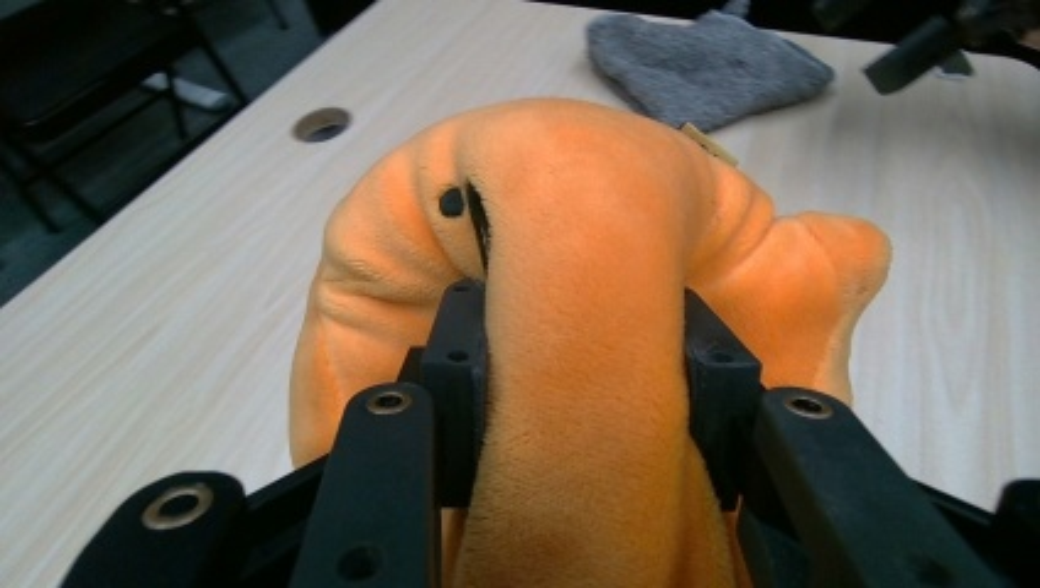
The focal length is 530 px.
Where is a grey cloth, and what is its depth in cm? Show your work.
Pixel: (705, 72)
Opposite edges: (605, 74), (831, 69)
Size in the image = sqrt((831 - 605)^2 + (74 - 69)^2) = 226 px
Actual size: about 16.8 cm
Distance from the camera = focal length * actual size / size in the image = 530 * 16.8 / 226 = 39.4 cm
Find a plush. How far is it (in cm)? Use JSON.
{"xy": [621, 219], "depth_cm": 9.0}
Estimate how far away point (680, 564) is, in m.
0.077
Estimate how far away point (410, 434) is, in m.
0.066
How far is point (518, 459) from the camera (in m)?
0.079
